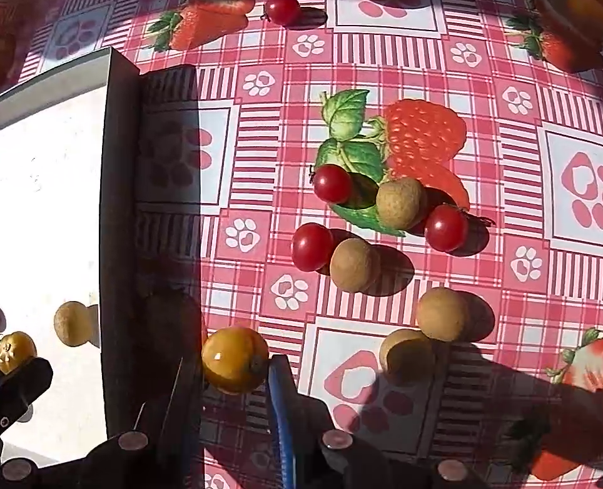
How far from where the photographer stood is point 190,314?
20.7 cm

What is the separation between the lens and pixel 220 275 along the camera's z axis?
206 mm

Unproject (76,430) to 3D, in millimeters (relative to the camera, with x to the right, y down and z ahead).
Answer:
(-149, 127, 206)

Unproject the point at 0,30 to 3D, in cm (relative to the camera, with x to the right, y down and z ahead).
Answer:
(-30.8, -24.6, 27.2)

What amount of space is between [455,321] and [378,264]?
0.148 ft

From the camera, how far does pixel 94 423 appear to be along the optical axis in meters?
0.20

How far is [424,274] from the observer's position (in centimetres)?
18.9

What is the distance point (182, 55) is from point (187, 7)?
1.89 inches

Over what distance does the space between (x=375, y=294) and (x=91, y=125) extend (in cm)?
21.6

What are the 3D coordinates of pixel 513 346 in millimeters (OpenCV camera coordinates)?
(114, 50, 176)

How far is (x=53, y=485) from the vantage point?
57 mm

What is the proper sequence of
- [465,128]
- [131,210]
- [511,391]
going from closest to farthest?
[511,391], [465,128], [131,210]

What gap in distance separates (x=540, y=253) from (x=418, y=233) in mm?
71

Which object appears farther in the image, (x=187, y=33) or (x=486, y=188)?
(x=187, y=33)

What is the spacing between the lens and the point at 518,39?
0.19 metres

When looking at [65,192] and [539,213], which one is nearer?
[539,213]

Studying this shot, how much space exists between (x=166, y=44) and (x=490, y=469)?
33.7 cm

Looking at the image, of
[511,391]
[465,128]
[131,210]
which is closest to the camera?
[511,391]

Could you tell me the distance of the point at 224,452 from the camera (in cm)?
19.3

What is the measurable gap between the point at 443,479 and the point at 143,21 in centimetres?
32.0

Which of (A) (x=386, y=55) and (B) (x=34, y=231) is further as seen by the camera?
(B) (x=34, y=231)

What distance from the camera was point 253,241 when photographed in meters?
0.21

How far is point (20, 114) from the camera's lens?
0.24m
